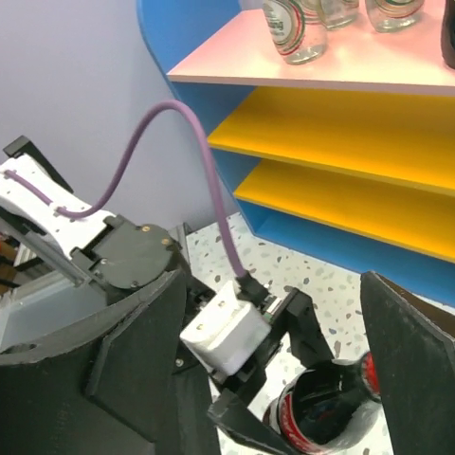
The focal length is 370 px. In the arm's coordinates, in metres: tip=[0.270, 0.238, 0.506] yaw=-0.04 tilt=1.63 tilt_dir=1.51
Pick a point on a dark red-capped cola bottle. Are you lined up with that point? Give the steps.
Dark red-capped cola bottle: pixel (323, 412)
Where the gripper would land, going straight down: (334, 390)
Error right in the image ~ -0.011 m
Error up in the image ~ -0.009 m
Image right, in the arm's axes = (cos(yaw), sin(yaw)) = (cos(-0.04), sin(-0.04)) = (0.999, -0.040)
Image up, in the arm's axes = (-sin(yaw), cos(yaw)) = (0.040, 0.999)
Move = error right * image right + error up * image up = -0.011 * (0.999, -0.040) + (-0.009) * (0.040, 0.999) = (-0.011, -0.009) m
New position = tip + move = (0.270, 0.238) + (-0.011, -0.009) = (0.259, 0.229) m
Distance to move = sqrt((-0.011)**2 + (-0.009)**2) = 0.014 m
Lined up (within 0.02 m)? 0.014 < 0.02, so yes
